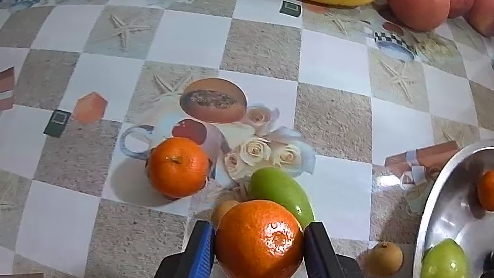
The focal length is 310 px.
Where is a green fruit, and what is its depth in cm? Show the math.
Pixel: (271, 184)
Endpoints: (252, 175), (313, 212)
Apparent span = √((313 − 252)² + (212 − 175)²) = 71 px
Real span ≈ 4.4 cm
Depth = focal length × real span / apparent span = 310 × 4.4 / 71 = 19.2 cm
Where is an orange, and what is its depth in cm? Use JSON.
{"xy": [259, 239], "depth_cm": 10.9}
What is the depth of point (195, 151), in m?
0.194
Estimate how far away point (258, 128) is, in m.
0.235
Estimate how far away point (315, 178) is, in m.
0.224
